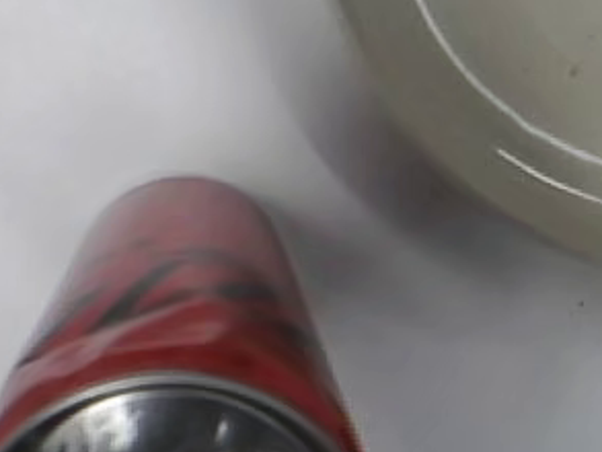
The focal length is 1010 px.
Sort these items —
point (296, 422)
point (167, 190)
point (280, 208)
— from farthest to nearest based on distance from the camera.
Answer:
point (280, 208)
point (167, 190)
point (296, 422)

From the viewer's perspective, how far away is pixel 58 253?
0.26 metres

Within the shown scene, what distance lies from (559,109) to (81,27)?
0.389ft

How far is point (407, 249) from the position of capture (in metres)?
0.27

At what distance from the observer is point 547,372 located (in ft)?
0.90

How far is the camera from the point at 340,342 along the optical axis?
10.61 inches

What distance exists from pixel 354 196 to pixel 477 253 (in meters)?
0.04

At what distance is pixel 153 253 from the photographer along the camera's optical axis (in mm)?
165

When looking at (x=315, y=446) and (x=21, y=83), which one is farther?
(x=21, y=83)

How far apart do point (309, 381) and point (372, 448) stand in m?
0.15

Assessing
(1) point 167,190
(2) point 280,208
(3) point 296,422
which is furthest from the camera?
(2) point 280,208

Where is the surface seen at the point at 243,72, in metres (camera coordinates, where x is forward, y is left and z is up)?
(0.253, 0.014, 0.038)

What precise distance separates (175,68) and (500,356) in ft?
0.37

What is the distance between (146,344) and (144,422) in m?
0.01

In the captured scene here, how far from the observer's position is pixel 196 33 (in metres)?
0.25

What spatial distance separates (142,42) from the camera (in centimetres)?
25.0

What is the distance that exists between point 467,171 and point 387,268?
0.04m

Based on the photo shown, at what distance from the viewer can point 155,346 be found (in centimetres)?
12.3

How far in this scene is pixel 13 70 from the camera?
0.25 m

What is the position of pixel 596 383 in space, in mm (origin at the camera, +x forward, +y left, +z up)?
(276, -78, -42)

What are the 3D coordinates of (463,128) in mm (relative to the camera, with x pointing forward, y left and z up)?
(248, -38, 23)

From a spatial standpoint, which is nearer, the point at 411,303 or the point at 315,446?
the point at 315,446
